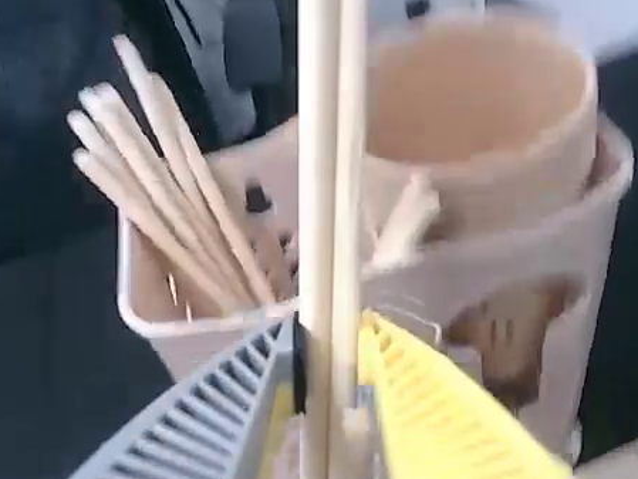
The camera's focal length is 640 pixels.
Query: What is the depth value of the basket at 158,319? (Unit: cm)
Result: 19
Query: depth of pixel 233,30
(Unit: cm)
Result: 78
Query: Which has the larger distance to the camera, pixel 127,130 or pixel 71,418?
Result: pixel 71,418
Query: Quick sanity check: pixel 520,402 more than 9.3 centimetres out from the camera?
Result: yes
